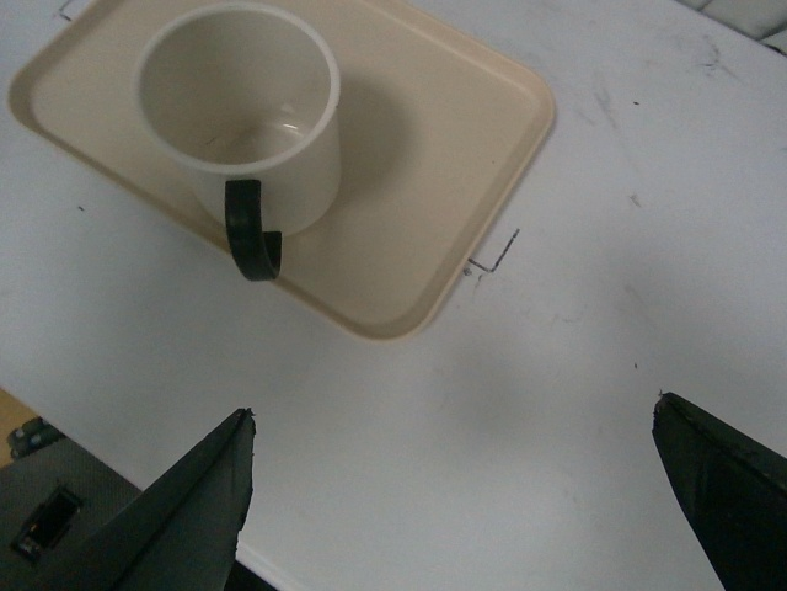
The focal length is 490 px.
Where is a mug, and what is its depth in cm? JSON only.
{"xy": [236, 80], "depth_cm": 28.1}
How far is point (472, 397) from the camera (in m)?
0.291
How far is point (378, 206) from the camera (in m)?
0.321
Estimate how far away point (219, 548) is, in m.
0.084
